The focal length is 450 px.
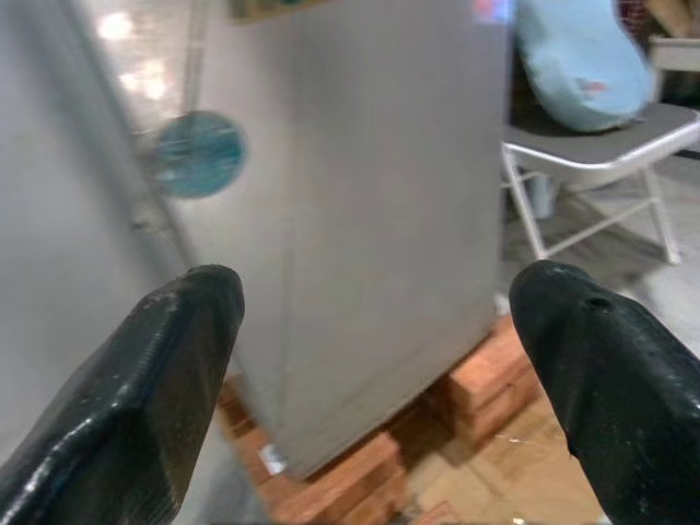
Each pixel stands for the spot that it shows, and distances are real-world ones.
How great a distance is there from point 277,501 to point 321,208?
1.573 ft

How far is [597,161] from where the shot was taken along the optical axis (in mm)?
872

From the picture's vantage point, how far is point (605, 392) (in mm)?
69

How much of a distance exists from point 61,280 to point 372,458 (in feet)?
2.201

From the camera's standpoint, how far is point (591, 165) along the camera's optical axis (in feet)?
2.841

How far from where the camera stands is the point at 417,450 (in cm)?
91.6

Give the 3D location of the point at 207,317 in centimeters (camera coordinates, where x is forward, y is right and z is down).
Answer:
(7.9, -2.6, 1.0)

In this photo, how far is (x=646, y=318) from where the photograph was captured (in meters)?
0.070

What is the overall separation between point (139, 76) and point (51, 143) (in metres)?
0.651

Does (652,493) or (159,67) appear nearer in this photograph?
(652,493)

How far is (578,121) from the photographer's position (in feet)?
3.087

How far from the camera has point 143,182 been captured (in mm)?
352

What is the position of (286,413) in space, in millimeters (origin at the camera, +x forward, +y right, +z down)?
(556, -84, 189)

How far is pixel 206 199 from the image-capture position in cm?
37.2

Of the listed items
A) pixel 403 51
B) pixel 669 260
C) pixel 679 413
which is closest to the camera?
pixel 679 413

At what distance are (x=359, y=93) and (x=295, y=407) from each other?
0.379 meters

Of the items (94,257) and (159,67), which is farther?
(94,257)

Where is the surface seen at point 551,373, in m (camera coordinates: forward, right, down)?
(0.087, 0.039, 0.022)

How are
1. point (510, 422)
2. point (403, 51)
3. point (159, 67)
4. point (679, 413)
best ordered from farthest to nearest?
1. point (510, 422)
2. point (403, 51)
3. point (159, 67)
4. point (679, 413)

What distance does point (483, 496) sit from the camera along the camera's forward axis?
2.714 ft

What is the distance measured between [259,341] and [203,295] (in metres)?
0.410

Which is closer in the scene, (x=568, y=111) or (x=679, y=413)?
(x=679, y=413)

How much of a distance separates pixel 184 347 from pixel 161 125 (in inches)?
12.03
